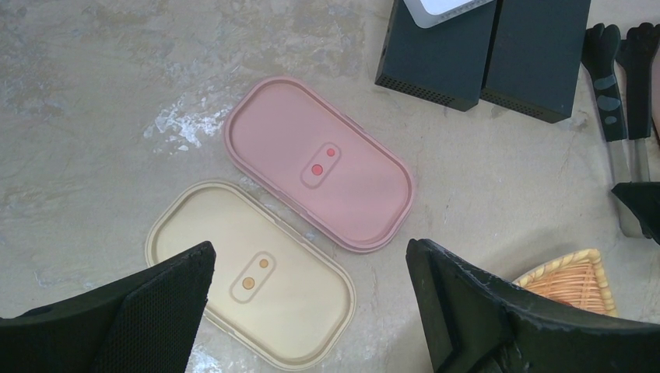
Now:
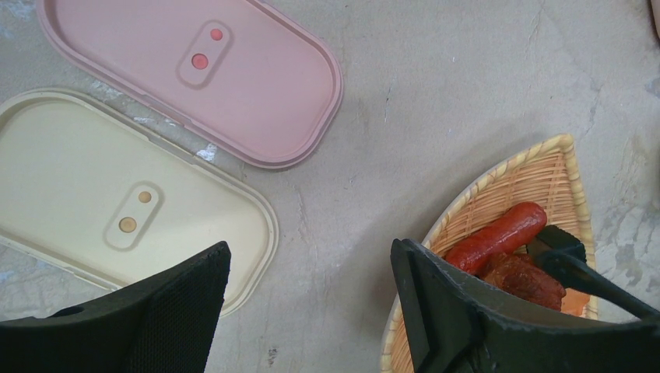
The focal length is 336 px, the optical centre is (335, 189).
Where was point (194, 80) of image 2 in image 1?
[312, 182]
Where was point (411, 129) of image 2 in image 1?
[464, 231]
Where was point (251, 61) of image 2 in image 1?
[351, 172]
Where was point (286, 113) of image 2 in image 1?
[372, 211]
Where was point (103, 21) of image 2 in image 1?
[258, 139]
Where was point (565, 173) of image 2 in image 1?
[595, 281]
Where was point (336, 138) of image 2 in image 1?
[406, 233]
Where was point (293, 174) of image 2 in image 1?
[371, 257]
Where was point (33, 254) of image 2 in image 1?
hidden
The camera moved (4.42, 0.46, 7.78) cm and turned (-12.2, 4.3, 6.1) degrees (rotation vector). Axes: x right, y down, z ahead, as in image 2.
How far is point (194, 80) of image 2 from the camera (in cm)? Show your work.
Match in image 1: (312, 182)
Lens distortion: small
Corrected for the turn = (312, 182) rotated by (12.2, -4.3, -6.1) degrees = (281, 113)
Shift in x = 281 - 194 = 87 px
Pixels from centre = 281 - 335 = -54 px
Depth = (focal length * move right - pixels from centre * move ahead) / shift = (336 * 4.42 - (-54) * 7.78) / 87 = (1485.12 - (-420.12)) / 87 = 1905.24 / 87 = 21.9 cm
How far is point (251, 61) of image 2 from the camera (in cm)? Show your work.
Match in image 1: (351, 172)
Lens distortion: small
Corrected for the turn = (351, 172) rotated by (12.2, -4.3, -6.1) degrees = (320, 98)
Shift in x = 320 - 251 = 69 px
Pixels from centre = 320 - 335 = -15 px
Depth = (focal length * move right - pixels from centre * move ahead) / shift = (336 * 4.42 - (-15) * 7.78) / 69 = (1485.12 - (-116.7)) / 69 = 1601.82 / 69 = 23.2 cm
